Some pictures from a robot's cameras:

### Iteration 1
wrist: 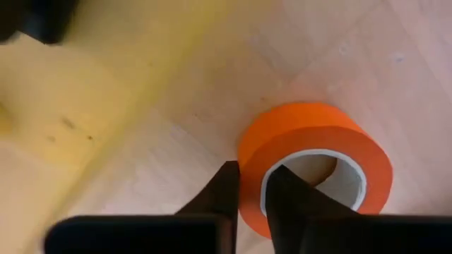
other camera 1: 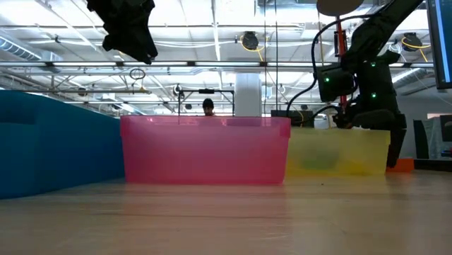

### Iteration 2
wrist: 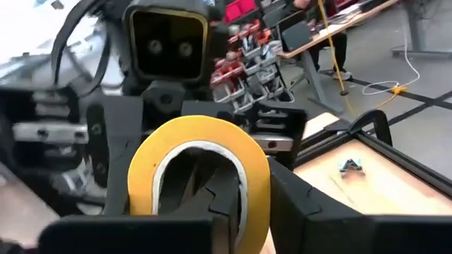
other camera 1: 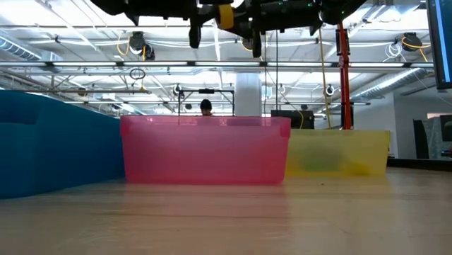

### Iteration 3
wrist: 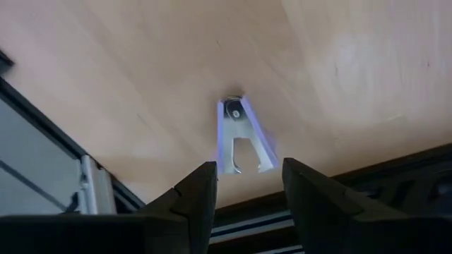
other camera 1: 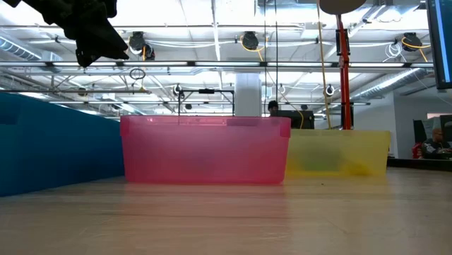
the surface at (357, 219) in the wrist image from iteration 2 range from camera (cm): 3.8
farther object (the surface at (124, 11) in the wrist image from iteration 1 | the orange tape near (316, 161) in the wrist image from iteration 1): orange tape near (316, 161) in the wrist image from iteration 1
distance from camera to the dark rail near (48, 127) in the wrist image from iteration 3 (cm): 19.2
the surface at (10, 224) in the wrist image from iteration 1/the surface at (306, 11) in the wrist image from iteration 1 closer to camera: surface at (306, 11) in the wrist image from iteration 1
